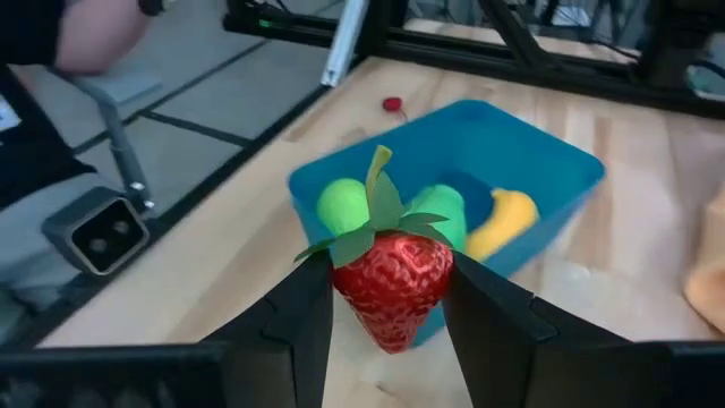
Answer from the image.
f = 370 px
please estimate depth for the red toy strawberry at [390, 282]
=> 92 mm
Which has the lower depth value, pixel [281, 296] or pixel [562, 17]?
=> Pixel [281, 296]
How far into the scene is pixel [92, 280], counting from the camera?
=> 248 mm
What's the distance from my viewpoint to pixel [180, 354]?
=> 34 mm
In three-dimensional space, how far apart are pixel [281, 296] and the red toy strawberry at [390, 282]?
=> 30 mm
